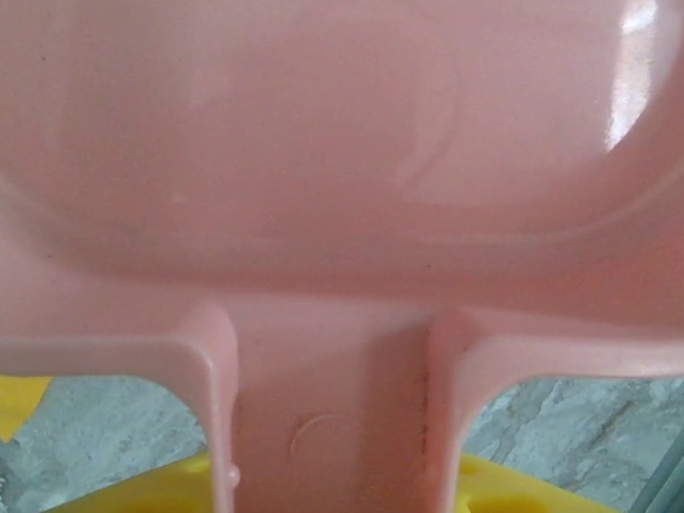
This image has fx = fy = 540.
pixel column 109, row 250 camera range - 3.1 inches
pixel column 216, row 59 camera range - 3.1 inches
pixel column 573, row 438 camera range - 8.5 inches
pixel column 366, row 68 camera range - 3.1 inches
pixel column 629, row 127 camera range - 3.3 inches
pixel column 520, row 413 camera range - 8.1 inches
